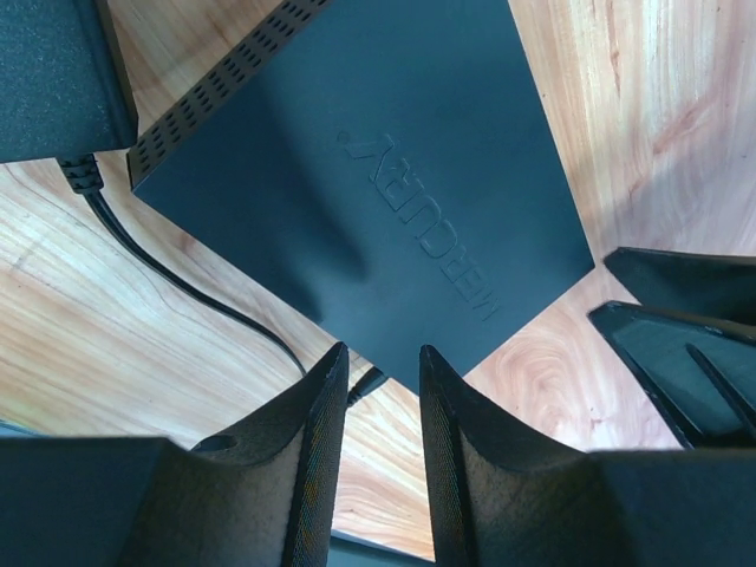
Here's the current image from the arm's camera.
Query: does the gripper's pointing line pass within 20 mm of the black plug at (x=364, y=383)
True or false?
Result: false
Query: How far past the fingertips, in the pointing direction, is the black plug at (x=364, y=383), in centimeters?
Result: 1.7 cm
